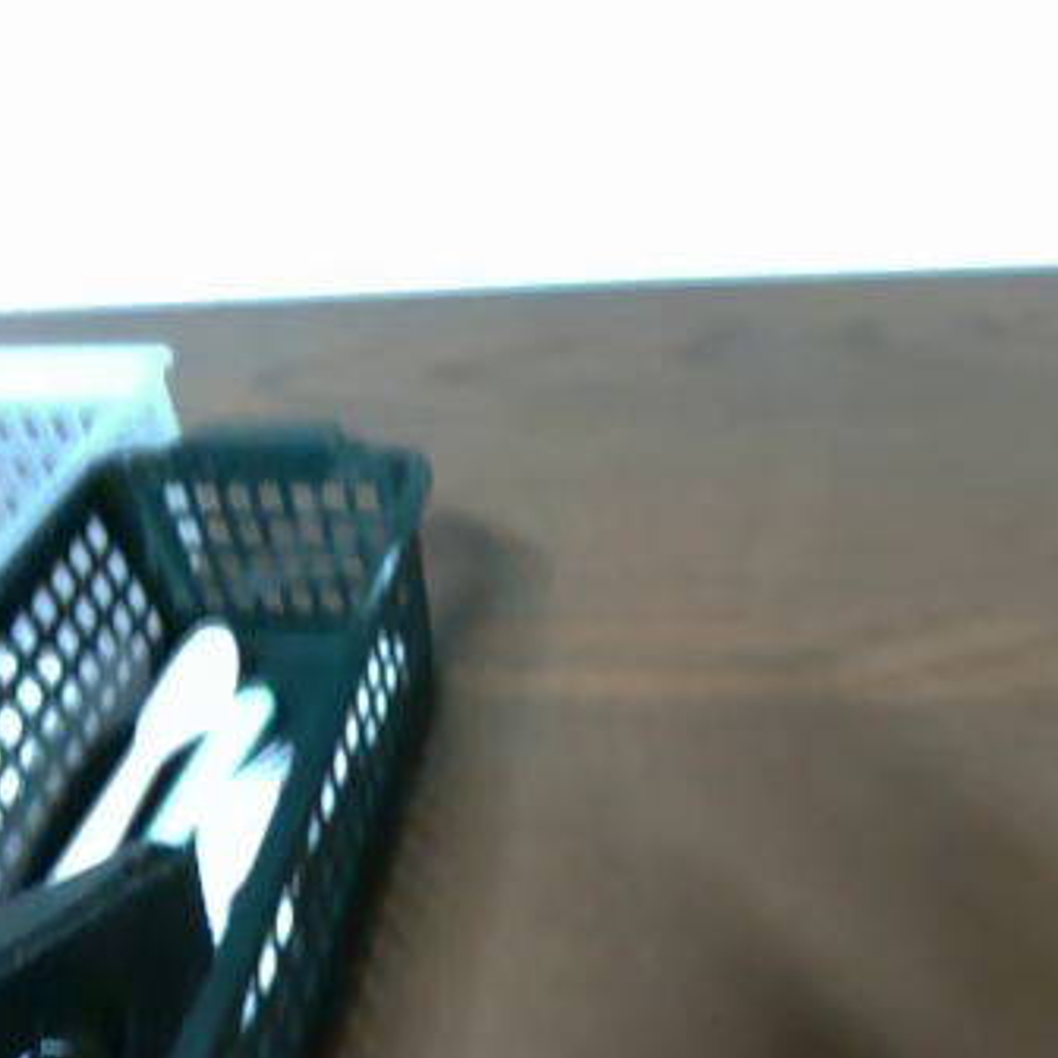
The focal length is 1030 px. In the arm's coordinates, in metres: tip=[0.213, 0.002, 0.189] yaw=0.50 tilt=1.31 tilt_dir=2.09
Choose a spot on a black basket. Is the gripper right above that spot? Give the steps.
Black basket: at (240, 530)
Spot straight below the gripper: below the image
Gap right in the image ≈ -0.175 m
Gap up in the image ≈ 0.247 m
Image right, in the arm's axes = (cos(yaw), sin(yaw)) = (cos(0.50), sin(0.50)) = (0.878, 0.479)
Image up, in the arm's axes = (-sin(yaw), cos(yaw)) = (-0.479, 0.878)
Move = gap right * image right + gap up * image up = -0.175 * (0.878, 0.479) + 0.247 * (-0.479, 0.878) = (-0.272, 0.133) m
Goal = tip + move = (0.213, 0.002) + (-0.272, 0.133) = (-0.059, 0.135) m
Length of the move = sqrt((-0.272)^2 + 0.133^2) = 0.303 m
Lined up (within 0.02 m)? 0.303 >= 0.02, so no
